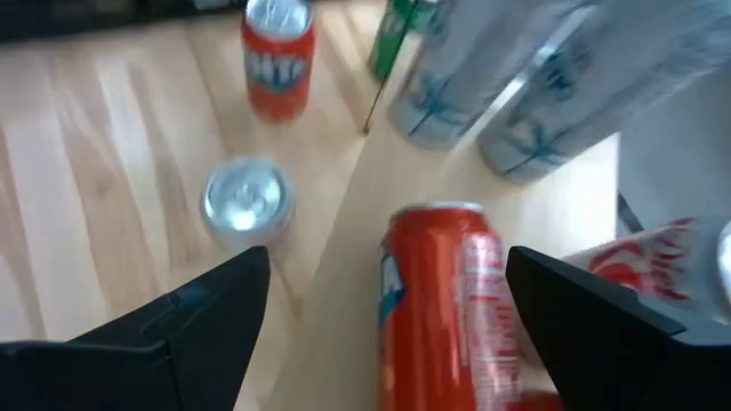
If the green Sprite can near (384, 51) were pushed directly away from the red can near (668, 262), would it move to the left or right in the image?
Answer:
Left.
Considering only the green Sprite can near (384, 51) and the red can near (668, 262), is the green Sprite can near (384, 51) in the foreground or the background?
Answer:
The background.
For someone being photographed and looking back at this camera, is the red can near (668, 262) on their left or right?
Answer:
Left.
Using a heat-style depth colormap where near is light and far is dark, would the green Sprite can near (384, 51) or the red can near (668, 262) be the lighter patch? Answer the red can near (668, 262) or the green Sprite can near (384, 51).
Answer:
The red can.
